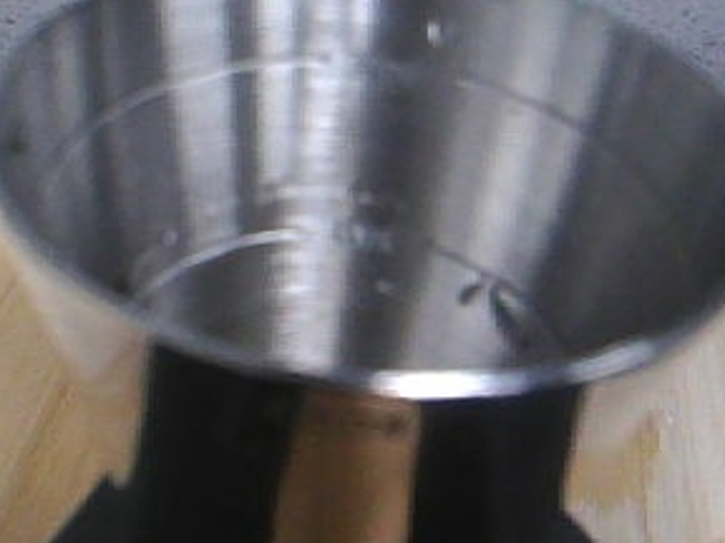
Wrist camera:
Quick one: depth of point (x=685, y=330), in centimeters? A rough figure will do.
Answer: 7
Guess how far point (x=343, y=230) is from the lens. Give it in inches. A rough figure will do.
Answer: 4
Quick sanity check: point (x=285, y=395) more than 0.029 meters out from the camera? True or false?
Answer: True
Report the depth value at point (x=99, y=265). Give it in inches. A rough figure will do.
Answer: 3
